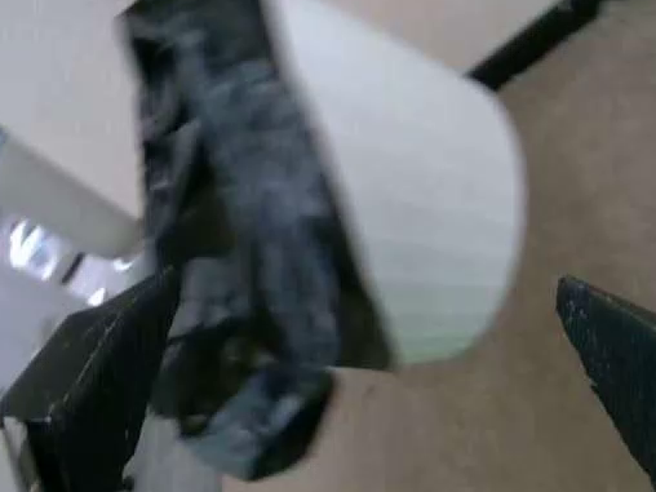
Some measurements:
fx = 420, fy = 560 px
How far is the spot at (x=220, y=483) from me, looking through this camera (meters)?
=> 0.776 meters or so.
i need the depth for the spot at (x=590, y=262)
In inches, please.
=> It's roughly 20.4 inches from the lens.
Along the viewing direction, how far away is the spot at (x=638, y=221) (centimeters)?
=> I'd estimate 50.1 centimeters.
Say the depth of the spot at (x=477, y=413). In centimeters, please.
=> Roughly 53.5 centimeters.
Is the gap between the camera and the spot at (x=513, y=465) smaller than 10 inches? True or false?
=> False.
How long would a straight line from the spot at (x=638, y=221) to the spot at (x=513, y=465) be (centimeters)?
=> About 26.1 centimeters.
